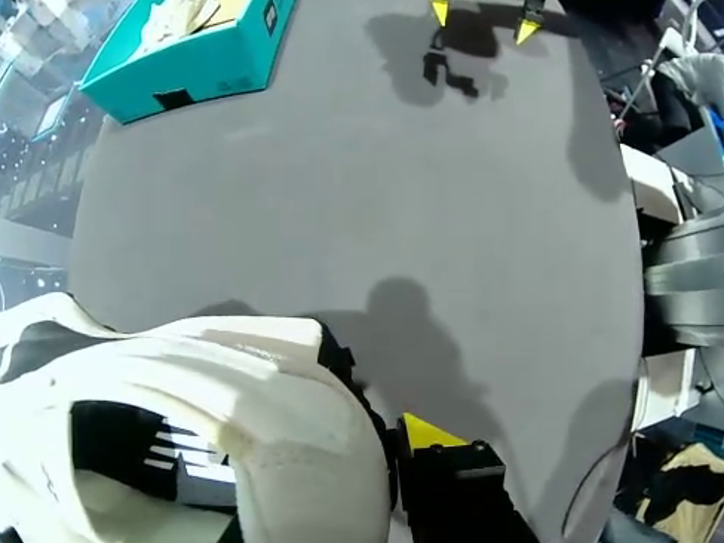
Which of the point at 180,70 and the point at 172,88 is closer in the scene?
the point at 180,70

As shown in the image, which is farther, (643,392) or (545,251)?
(643,392)

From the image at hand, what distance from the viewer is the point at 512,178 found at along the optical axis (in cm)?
38.4

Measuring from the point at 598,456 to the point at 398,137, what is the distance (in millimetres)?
572

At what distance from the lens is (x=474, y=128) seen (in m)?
0.395

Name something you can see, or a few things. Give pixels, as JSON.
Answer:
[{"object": "white shoe", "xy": [269, 466]}]

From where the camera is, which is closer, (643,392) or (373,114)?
(373,114)

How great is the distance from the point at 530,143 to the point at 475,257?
0.684ft

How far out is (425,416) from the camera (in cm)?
34.5

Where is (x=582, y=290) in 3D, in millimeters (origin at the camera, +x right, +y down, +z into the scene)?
(308, 19, 363)

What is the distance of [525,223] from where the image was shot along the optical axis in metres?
0.376

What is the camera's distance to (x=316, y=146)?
39.1 centimetres

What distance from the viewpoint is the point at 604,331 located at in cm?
35.4

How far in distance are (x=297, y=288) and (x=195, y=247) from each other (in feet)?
0.510

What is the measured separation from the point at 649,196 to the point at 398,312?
86.1 cm

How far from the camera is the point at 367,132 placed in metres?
0.393

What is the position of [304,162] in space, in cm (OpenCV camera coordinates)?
(-7.5, -14.2, 38.8)

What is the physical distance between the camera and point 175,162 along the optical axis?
1.286 ft
